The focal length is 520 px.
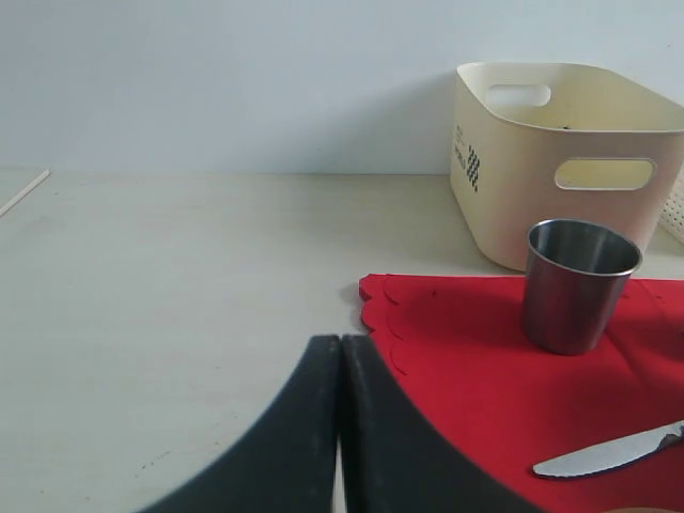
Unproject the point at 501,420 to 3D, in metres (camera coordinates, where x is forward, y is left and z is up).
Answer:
(0.339, -0.104, -0.120)

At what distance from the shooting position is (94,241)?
0.544 meters

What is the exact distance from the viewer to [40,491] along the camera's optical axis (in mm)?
308

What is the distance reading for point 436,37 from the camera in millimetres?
616

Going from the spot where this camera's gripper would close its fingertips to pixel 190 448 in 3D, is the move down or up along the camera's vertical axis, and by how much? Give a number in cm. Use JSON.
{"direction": "down", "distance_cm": 10.2}

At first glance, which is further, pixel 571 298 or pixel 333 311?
pixel 333 311

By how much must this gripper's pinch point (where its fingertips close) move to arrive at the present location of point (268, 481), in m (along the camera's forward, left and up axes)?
(-0.056, 0.010, 0.002)

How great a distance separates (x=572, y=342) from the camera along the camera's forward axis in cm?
38.5

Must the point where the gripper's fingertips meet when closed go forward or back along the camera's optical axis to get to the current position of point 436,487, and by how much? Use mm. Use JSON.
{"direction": "back", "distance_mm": 57}

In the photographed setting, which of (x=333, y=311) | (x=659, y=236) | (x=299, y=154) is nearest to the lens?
(x=333, y=311)

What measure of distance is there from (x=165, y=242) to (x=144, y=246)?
0.79 inches

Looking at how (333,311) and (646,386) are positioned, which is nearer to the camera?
(646,386)

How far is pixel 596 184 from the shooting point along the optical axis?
53.0 centimetres

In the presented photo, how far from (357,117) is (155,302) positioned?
343 mm

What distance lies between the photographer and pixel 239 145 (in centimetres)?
68.0

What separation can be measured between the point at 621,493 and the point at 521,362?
0.107 m

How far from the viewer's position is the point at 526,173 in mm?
440

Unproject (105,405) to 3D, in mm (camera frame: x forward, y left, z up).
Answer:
(361, 159, -117)

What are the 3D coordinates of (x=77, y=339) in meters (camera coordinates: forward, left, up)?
(0.417, 0.206, -0.084)

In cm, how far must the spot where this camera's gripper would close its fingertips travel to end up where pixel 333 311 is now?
32.4

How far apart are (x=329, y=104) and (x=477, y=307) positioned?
332 mm

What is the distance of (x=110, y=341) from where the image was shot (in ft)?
1.360

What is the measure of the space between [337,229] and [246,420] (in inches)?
10.26

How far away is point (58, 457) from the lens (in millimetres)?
327

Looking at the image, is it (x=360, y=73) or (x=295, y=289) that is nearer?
(x=295, y=289)

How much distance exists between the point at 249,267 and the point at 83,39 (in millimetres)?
356

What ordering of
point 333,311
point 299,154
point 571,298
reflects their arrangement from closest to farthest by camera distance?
point 571,298
point 333,311
point 299,154
